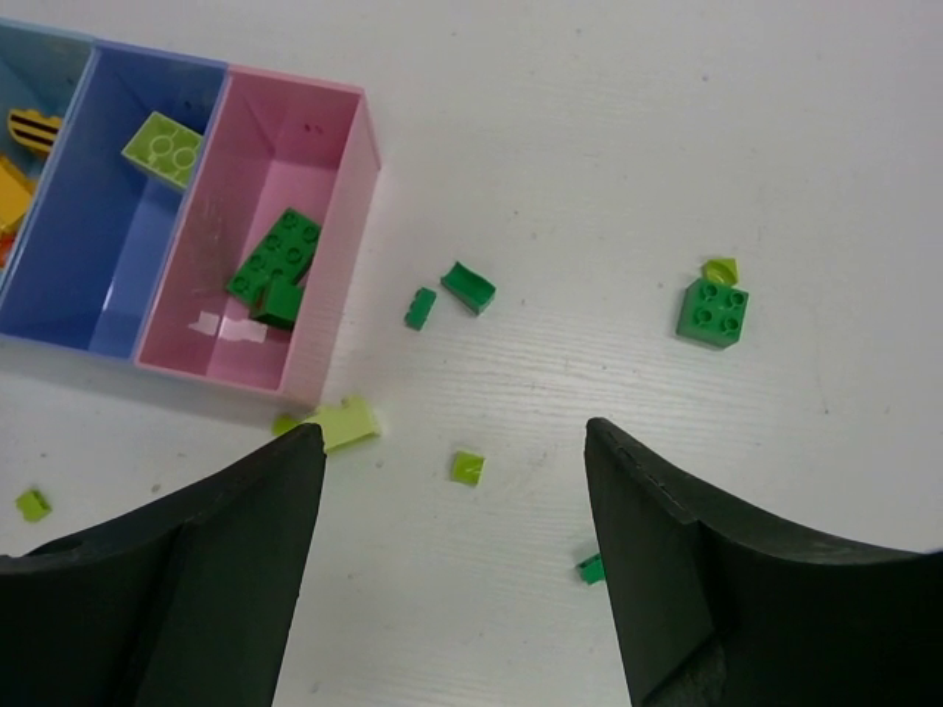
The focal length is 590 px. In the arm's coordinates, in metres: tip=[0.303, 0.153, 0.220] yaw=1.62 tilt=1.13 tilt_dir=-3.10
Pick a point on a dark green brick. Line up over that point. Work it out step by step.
Dark green brick: pixel (713, 311)
Where the gripper would land: (464, 477)
Gap right in the picture ≈ 0.147 m
Gap up in the picture ≈ 0.093 m
Picture right, in the arm's axes = (cos(yaw), sin(yaw)) = (cos(1.62), sin(1.62)) = (-0.049, 0.999)
Picture up, in the arm's axes = (-sin(yaw), cos(yaw)) = (-0.999, -0.049)
Move = gap right × picture right + gap up × picture up = 0.147 × (-0.049, 0.999) + 0.093 × (-0.999, -0.049) = (-0.100, 0.142) m
New position = tip + move = (0.303, 0.153) + (-0.100, 0.142) = (0.203, 0.295) m
Length of the move = √((-0.100)² + 0.142²) = 0.174 m
Lined up before the move (within 0.02 m)? 0.174 ≥ 0.02, so no
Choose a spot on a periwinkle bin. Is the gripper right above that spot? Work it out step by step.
Periwinkle bin: pixel (111, 236)
Where the gripper would land: (464, 477)
Gap right in the picture ≈ -0.212 m
Gap up in the picture ≈ 0.143 m
Picture right, in the arm's axes = (cos(yaw), sin(yaw)) = (cos(1.62), sin(1.62)) = (-0.049, 0.999)
Picture up, in the arm's axes = (-sin(yaw), cos(yaw)) = (-0.999, -0.049)
Move = gap right × picture right + gap up × picture up = -0.212 × (-0.049, 0.999) + 0.143 × (-0.999, -0.049) = (-0.132, -0.219) m
New position = tip + move = (0.303, 0.153) + (-0.132, -0.219) = (0.171, -0.066) m
Length of the move = √((-0.132)² + (-0.219)²) = 0.256 m
Lined up (within 0.02 m)? 0.256 ≥ 0.02, so no
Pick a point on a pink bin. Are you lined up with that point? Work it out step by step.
Pink bin: pixel (332, 236)
Where the gripper would land: (464, 477)
Gap right in the picture ≈ -0.067 m
Gap up in the picture ≈ 0.119 m
Picture right, in the arm's axes = (cos(yaw), sin(yaw)) = (cos(1.62), sin(1.62)) = (-0.049, 0.999)
Picture up, in the arm's axes = (-sin(yaw), cos(yaw)) = (-0.999, -0.049)
Move = gap right × picture right + gap up × picture up = -0.067 × (-0.049, 0.999) + 0.119 × (-0.999, -0.049) = (-0.116, -0.073) m
New position = tip + move = (0.303, 0.153) + (-0.116, -0.073) = (0.187, 0.080) m
Length of the move = √((-0.116)² + (-0.073)²) = 0.137 m
Lined up (within 0.02 m)? 0.137 ≥ 0.02, so no
